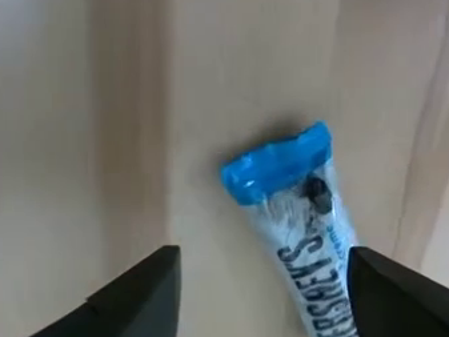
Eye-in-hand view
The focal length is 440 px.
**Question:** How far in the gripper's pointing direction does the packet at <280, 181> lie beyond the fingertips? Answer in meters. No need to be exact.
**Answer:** 0.02 meters along the approach axis.

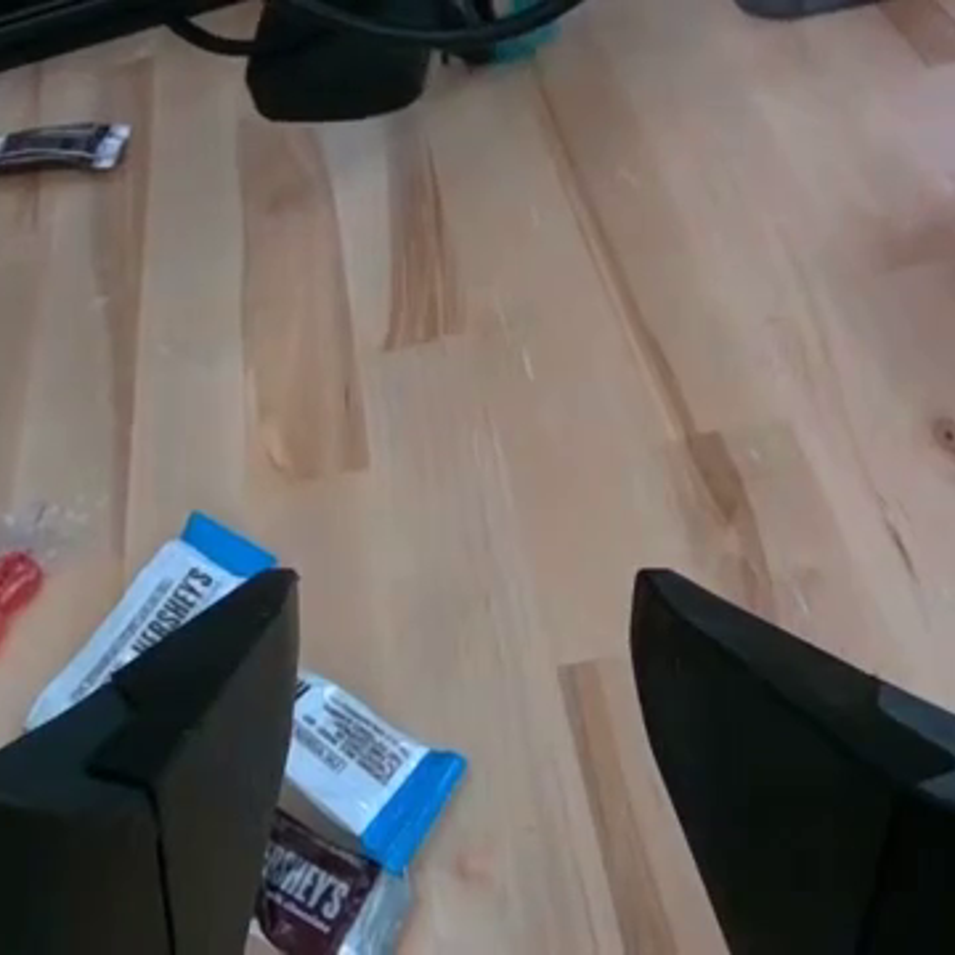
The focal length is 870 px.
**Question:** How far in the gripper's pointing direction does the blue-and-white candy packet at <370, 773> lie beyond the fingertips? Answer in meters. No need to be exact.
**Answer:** 0.08 meters along the approach axis.

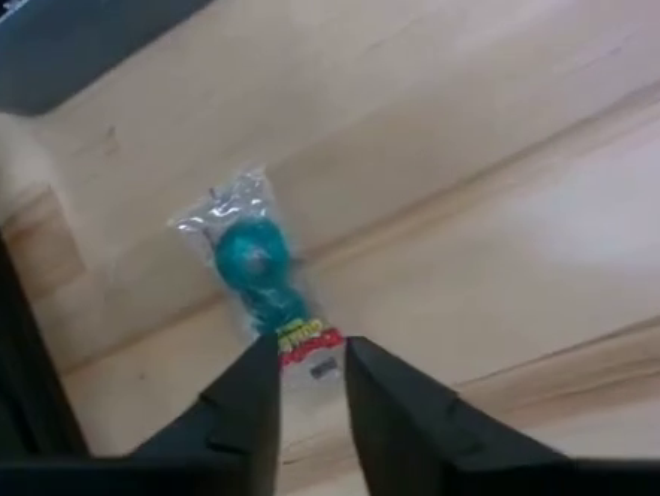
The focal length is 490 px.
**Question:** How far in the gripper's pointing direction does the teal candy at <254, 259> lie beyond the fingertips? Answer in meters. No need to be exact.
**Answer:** 0.05 meters along the approach axis.

